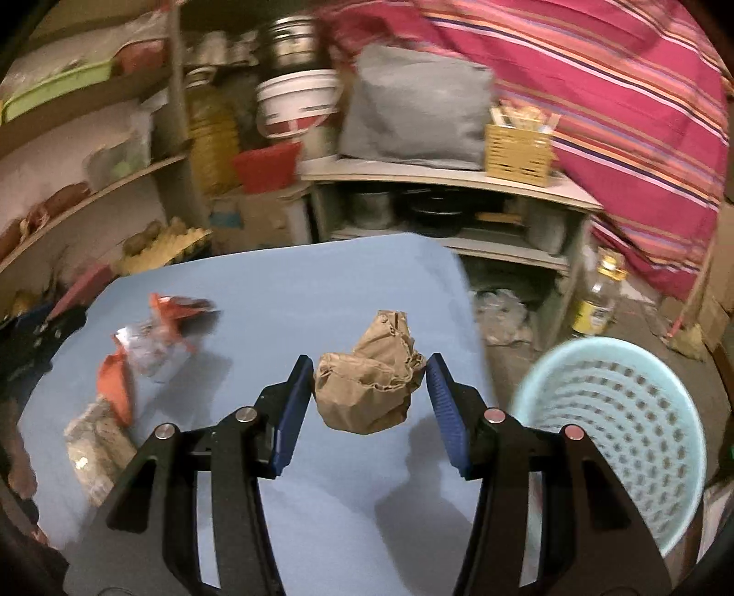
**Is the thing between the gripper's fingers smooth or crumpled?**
It is crumpled, with creases and folds all over it.

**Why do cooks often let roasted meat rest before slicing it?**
Resting helps the meat hold on to more of its juices when it is cut.

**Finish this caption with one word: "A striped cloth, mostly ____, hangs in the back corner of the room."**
pink

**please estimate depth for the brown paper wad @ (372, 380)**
9.9 cm

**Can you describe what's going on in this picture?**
A black two-fingered gripper holds a wad of brown paper above a table with a pale blue surface. A few crumpled packets lie on the left of the table, and a light blue basket with holes stands to the right. Behind it are cluttered shelves with buckets and containers, and a bright striped cloth hangs at the back.

